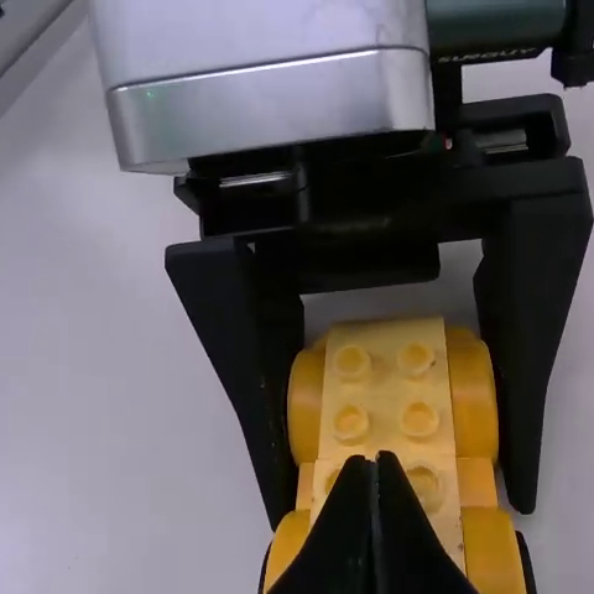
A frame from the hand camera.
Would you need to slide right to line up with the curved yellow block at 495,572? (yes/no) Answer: yes
